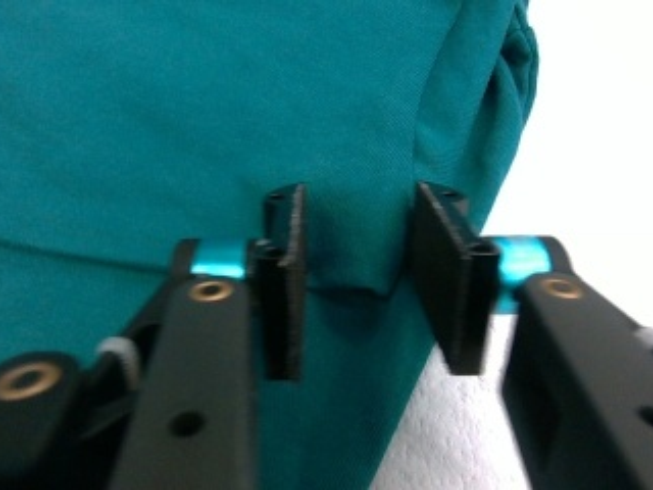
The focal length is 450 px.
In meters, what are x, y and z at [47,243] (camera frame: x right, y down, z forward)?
(-0.068, 0.000, 0.108)

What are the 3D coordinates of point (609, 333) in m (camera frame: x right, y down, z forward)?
(0.039, 0.012, 0.061)

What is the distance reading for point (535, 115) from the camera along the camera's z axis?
0.14 meters

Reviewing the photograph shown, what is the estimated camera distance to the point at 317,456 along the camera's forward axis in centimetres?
8.9

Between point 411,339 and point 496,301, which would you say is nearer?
point 496,301

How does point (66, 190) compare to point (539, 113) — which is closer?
point (66, 190)

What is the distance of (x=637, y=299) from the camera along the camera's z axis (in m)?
0.11

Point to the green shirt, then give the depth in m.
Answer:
[145,123], 0.125 m

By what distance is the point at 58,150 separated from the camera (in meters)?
0.12

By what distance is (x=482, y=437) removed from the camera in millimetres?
97

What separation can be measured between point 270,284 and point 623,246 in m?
0.10

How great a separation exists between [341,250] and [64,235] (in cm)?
6.9

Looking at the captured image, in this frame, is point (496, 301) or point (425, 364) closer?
point (496, 301)

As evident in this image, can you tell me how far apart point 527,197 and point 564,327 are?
0.234 ft

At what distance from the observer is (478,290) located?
0.241ft

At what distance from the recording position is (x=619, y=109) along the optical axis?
0.467ft

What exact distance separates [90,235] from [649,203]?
0.15m

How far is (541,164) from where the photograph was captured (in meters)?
0.13
